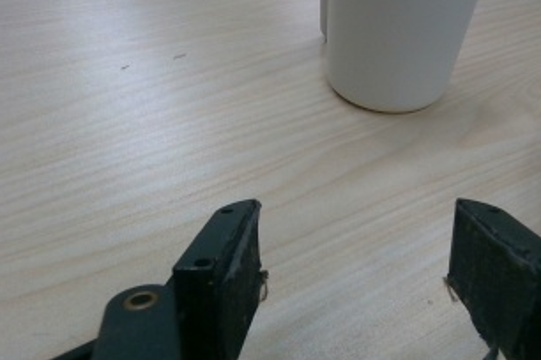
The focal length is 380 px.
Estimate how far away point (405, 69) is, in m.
0.18
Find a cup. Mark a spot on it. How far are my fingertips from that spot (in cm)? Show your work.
Where the fingertips would meet: pixel (359, 221), depth ≈ 11.2 cm
Cup: pixel (395, 27), depth ≈ 16.7 cm
Forward = object depth - fingertip depth = 16.7 - 11.2 = 5.5 cm
Right of the fingertips ≈ 2.1 cm
Down from the fingertips ≈ -8.2 cm
Distance = √(forward² + right² + down²) = √(5.5² + 2.1² + (-8.2)²) = 10.1 cm
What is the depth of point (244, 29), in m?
0.27
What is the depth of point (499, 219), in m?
0.09
